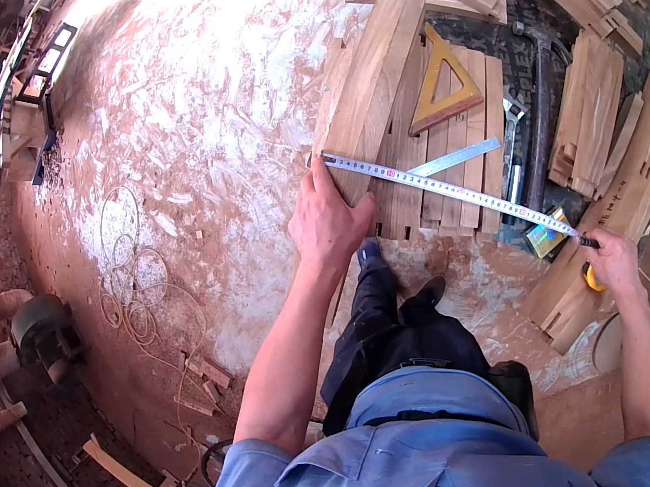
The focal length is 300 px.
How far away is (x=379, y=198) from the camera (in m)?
0.459

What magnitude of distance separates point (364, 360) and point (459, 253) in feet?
2.696

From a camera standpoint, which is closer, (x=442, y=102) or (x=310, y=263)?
(x=310, y=263)

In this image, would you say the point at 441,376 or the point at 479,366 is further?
the point at 479,366

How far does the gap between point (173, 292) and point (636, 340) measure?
69.65 inches

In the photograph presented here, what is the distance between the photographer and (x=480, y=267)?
3.746 feet

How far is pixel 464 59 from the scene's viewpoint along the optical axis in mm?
400

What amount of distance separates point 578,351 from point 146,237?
2.386 metres

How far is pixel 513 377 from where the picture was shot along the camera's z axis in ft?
1.325

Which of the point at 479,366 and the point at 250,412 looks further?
the point at 479,366

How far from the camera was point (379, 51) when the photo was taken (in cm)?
37.3

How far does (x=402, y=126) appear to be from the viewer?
1.443ft

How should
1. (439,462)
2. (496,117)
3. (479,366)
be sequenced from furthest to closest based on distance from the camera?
(479,366) > (496,117) > (439,462)

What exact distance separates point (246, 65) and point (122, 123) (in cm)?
87.9

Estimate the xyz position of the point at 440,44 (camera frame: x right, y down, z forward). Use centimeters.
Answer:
(18.2, -34.5, 40.2)

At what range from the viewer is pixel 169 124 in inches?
52.81

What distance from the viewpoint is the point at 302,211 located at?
385 millimetres

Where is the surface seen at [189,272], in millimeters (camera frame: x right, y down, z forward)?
(-709, 148, 1442)

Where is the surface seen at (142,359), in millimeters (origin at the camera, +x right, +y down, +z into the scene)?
(-1234, 732, 1590)

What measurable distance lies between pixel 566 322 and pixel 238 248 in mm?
1283

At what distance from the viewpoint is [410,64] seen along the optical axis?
42.5cm

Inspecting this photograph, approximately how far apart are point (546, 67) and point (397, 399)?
0.639 metres

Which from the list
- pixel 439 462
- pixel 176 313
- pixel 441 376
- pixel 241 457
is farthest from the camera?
pixel 176 313
